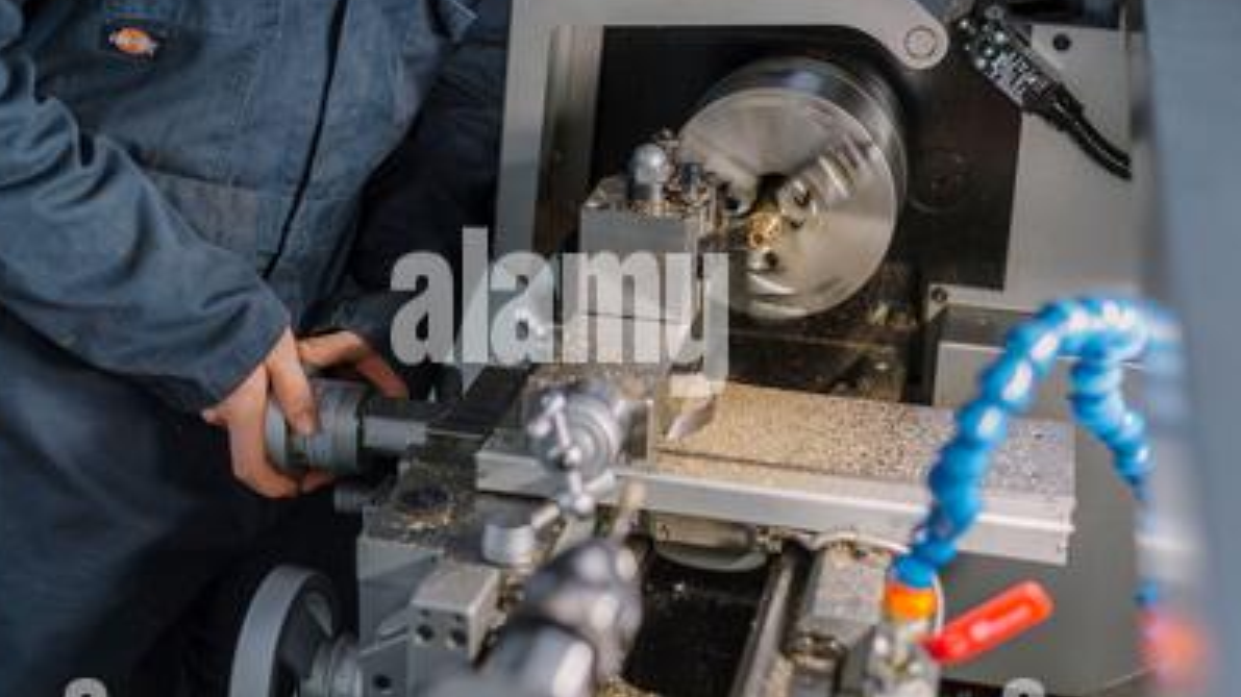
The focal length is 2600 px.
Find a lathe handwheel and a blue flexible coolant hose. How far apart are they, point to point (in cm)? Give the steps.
Lathe handwheel: at (279, 676), depth ≈ 150.1 cm
Blue flexible coolant hose: at (1014, 398), depth ≈ 118.5 cm
Offset in the image plane ≈ 40.4 cm
Depth offset = 150.1 - 118.5 = 31.6 cm
Distance = sqrt(offset in the image plane^2 + depth offset^2) = sqrt(40.4^2 + 31.6^2) = 51.3 cm
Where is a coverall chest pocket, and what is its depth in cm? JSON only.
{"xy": [173, 39], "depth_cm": 165.0}
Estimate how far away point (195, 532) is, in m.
1.806
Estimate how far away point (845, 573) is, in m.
1.372
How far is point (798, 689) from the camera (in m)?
1.304
